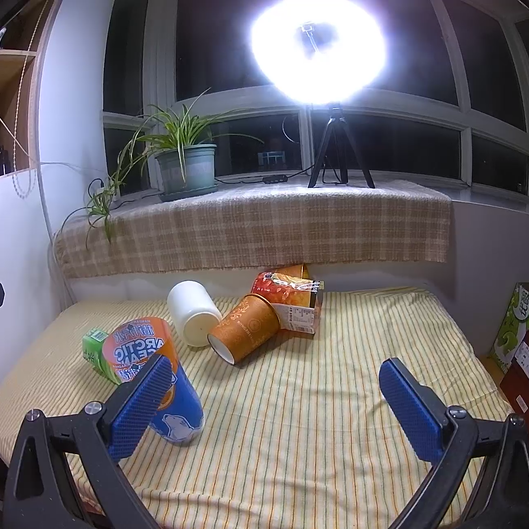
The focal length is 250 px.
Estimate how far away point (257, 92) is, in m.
0.912
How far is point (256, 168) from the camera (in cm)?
112.8
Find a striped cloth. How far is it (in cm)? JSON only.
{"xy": [301, 441], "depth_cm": 21.5}
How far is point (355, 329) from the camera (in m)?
0.366
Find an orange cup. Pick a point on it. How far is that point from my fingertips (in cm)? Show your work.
Where the fingertips would meet: at (275, 351), depth ≈ 12.9 cm
Orange cup: at (251, 322), depth ≈ 32.4 cm
Ahead = object depth − fingertip depth = 32.4 − 12.9 = 19.5 cm
Right of the fingertips ≈ -3.0 cm
Down from the fingertips ≈ 1.6 cm
Total distance = √(ahead² + right² + down²) = √(19.5² + (-3.0)² + 1.6²) = 19.8 cm
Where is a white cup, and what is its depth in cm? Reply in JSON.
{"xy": [195, 313], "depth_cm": 33.2}
